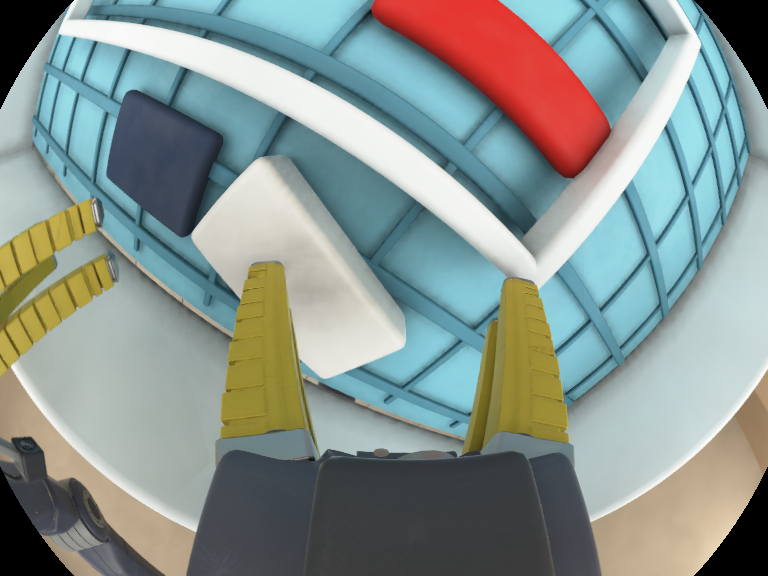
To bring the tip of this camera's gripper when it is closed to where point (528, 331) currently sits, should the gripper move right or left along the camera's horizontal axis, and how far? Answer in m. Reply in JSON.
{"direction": "right", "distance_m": 0.053}

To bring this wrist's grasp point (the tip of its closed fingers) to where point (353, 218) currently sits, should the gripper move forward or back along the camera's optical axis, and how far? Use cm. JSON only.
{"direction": "forward", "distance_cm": 3.8}

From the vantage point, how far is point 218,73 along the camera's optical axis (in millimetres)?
84

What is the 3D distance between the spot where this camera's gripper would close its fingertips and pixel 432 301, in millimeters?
77

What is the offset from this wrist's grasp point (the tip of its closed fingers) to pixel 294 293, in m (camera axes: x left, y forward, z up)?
(0.067, 0.020, 0.003)

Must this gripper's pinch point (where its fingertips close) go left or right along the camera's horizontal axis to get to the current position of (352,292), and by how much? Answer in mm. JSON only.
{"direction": "left", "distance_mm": 26}

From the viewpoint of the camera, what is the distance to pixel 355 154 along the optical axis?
0.377 feet

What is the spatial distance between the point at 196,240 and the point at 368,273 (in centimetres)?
13.2

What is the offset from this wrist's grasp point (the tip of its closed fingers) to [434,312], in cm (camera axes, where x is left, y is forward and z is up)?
(-3.8, 7.0, -1.4)

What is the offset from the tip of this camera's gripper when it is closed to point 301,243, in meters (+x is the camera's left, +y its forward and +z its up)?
(0.056, 0.002, 0.034)

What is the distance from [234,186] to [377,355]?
15.8 cm

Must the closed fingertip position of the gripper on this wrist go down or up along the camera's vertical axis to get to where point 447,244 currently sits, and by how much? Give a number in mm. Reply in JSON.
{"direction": "up", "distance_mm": 41}

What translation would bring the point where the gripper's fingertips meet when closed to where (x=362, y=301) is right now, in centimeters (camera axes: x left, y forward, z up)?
(2.0, 2.3, -0.2)

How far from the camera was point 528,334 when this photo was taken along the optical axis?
0.09 meters

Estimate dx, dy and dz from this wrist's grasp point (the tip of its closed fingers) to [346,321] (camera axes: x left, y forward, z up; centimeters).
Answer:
(3.2, 3.1, -1.7)

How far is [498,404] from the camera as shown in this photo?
6.7 centimetres

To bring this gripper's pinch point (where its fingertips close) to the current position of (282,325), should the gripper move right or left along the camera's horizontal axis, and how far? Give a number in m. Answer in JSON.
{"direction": "left", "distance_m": 0.043}

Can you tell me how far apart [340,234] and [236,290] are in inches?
3.48

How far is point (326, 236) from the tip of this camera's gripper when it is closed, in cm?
5.7

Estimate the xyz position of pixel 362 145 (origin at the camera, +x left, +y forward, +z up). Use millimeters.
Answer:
(10, 110, 69)
